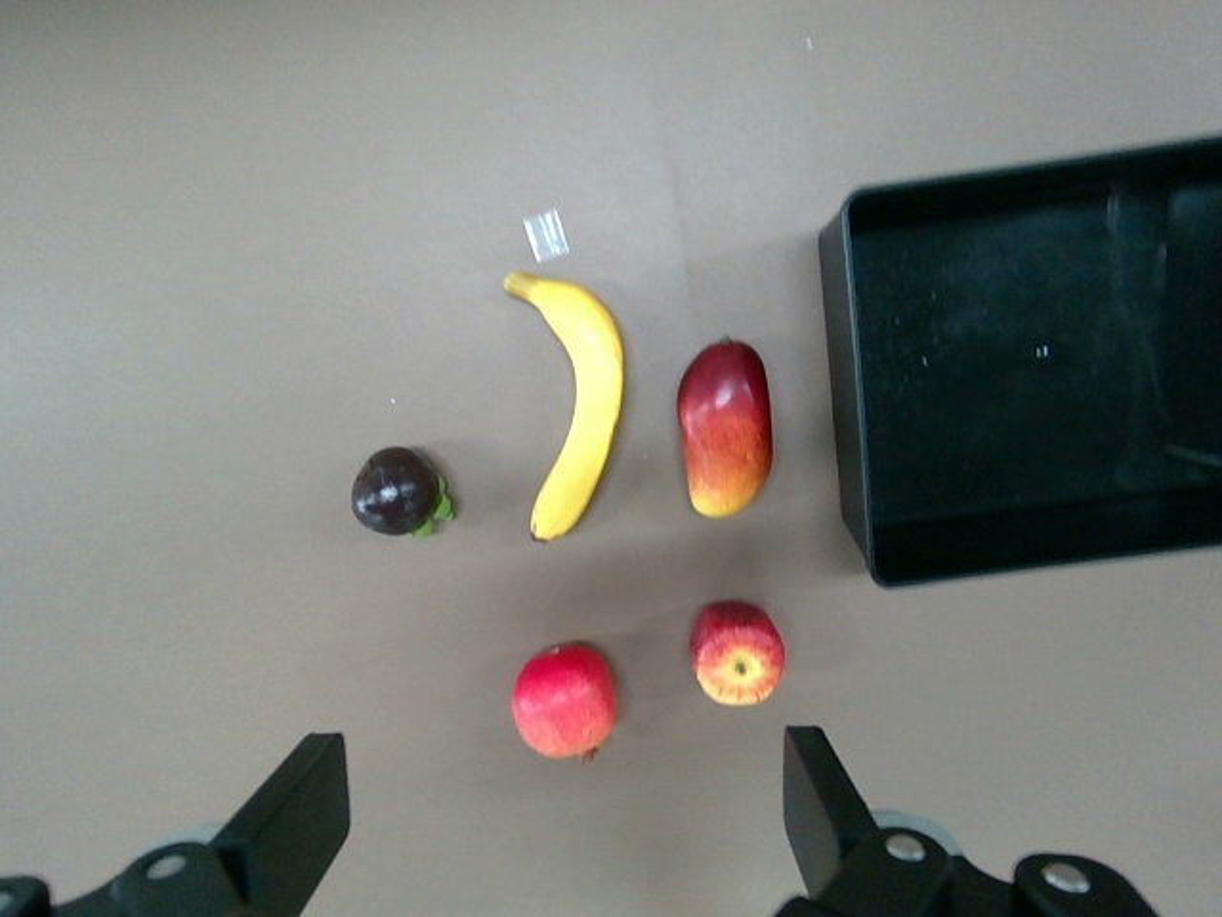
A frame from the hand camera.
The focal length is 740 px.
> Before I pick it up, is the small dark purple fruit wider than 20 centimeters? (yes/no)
No.
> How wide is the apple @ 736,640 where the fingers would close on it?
About 6.3 centimeters.
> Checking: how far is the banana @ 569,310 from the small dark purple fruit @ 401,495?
About 17.1 centimeters.
